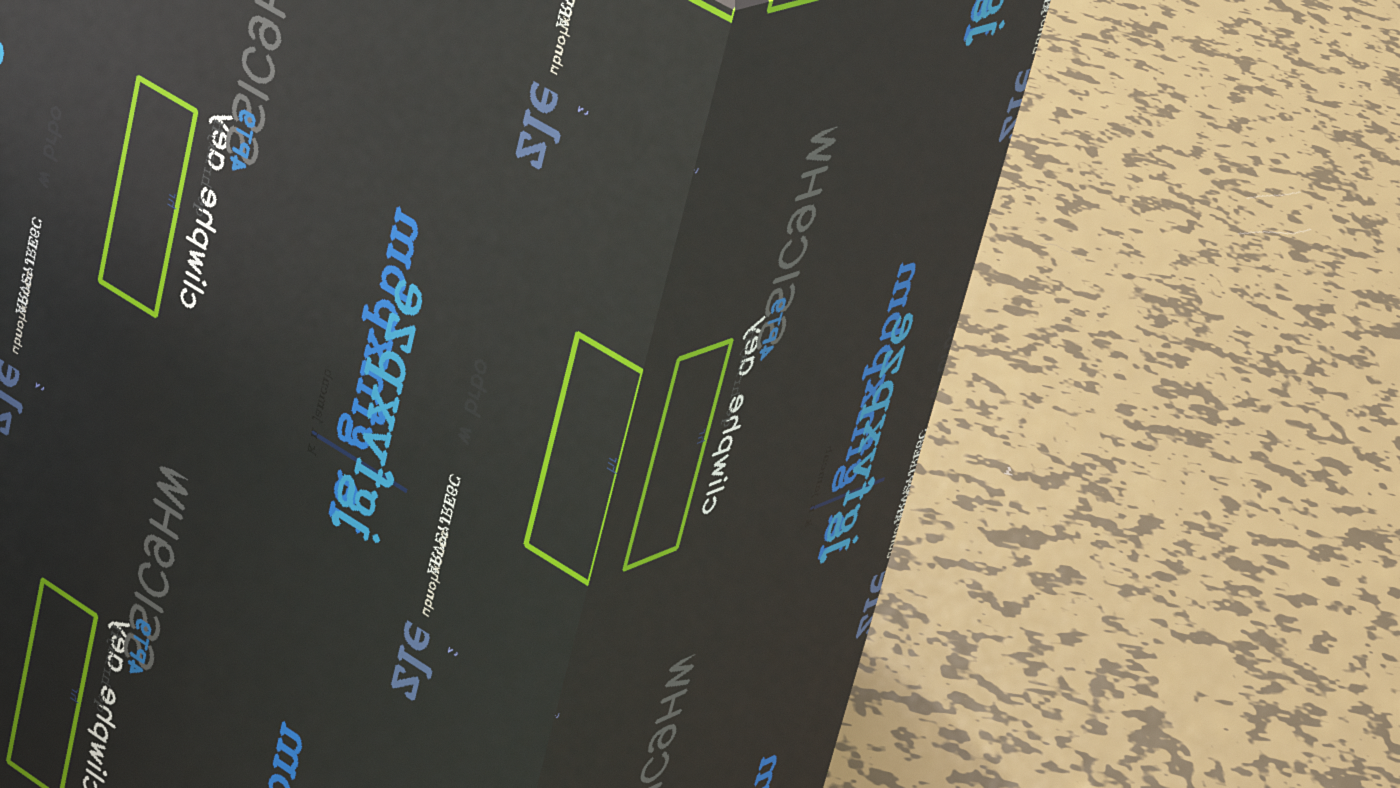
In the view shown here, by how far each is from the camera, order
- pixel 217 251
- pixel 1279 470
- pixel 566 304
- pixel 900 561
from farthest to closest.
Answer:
1. pixel 1279 470
2. pixel 900 561
3. pixel 217 251
4. pixel 566 304

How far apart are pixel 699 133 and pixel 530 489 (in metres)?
0.048

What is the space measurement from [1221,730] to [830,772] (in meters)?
0.074

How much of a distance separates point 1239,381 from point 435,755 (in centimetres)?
34.9

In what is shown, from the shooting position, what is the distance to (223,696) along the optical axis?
19.91 inches

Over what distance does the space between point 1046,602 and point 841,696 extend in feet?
0.630

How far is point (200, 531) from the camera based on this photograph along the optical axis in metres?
0.502

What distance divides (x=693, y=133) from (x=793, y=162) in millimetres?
19

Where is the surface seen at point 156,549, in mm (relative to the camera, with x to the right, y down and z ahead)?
(-63, 18, 507)

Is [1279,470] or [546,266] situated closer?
[546,266]

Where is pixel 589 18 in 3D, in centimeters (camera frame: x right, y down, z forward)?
(-1.1, -3.8, 44.9)

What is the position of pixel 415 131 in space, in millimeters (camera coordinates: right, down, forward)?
(-30, -28, 468)

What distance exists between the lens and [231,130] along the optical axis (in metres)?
0.484

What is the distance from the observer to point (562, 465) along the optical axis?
46.5 cm

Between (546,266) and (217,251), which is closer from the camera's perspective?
(546,266)

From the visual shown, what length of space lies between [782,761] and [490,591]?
0.061m

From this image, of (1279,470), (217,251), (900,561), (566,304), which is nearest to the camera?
(566,304)

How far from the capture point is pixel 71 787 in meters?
0.526

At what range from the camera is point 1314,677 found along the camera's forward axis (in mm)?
713

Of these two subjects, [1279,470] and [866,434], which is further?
[1279,470]

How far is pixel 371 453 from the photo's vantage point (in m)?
0.482

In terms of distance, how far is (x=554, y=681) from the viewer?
473 mm

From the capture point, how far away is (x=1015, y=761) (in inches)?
26.26
